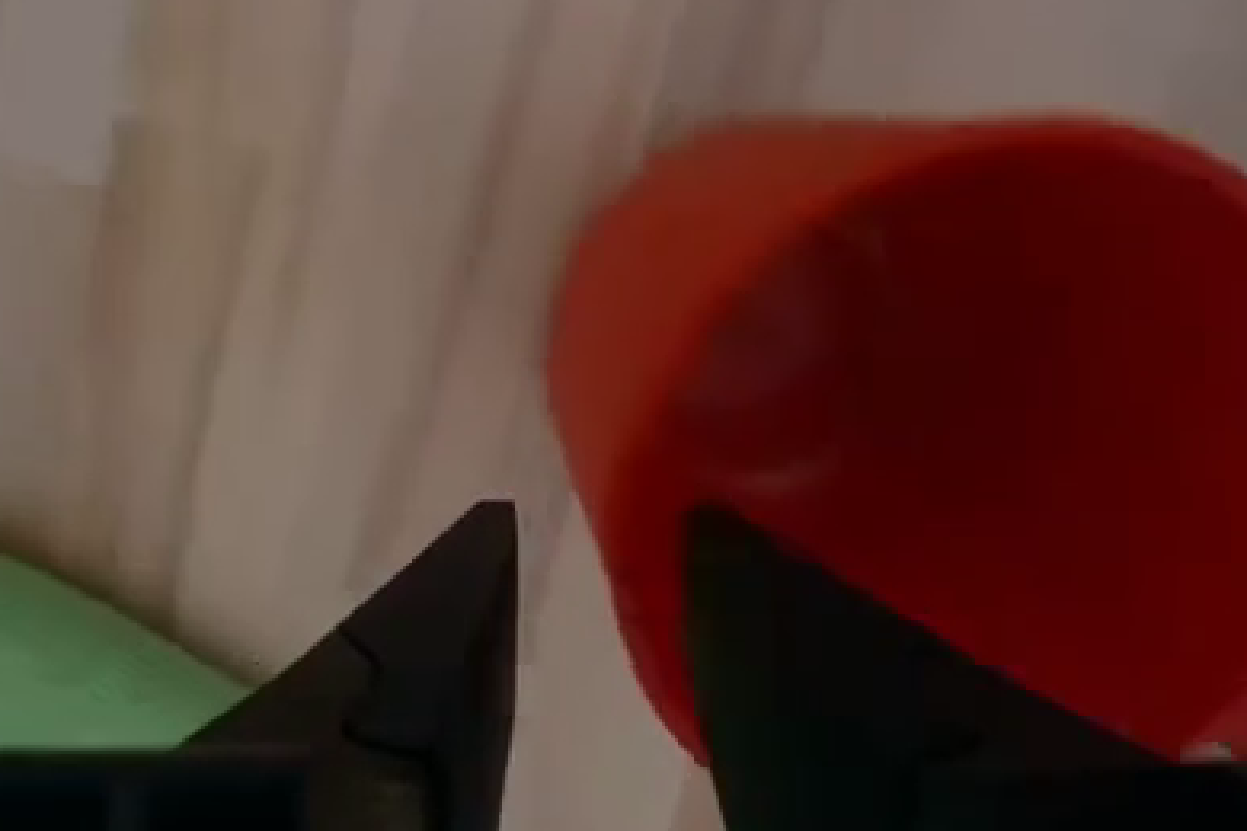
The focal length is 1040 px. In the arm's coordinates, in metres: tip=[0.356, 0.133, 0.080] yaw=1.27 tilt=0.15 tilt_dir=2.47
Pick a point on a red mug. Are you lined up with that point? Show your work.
Red mug: at (951, 340)
Spot straight below the gripper: (552, 390)
Gap right in the image ≈ 0.069 m
Gap up in the image ≈ 0.010 m
Image right, in the arm's axes = (cos(yaw), sin(yaw)) = (cos(1.27), sin(1.27)) = (0.296, 0.955)
Image up, in the arm's axes = (-sin(yaw), cos(yaw)) = (-0.955, 0.296)
Move = gap right × image right + gap up × image up = 0.069 × (0.296, 0.955) + 0.010 × (-0.955, 0.296) = (0.011, 0.069) m
Target = tip + move = (0.356, 0.133) + (0.011, 0.069) = (0.367, 0.202) m
Distance to move = √(0.011² + 0.069²) = 0.070 m
Lined up (within 0.02 m)? 0.070 ≥ 0.02, so no
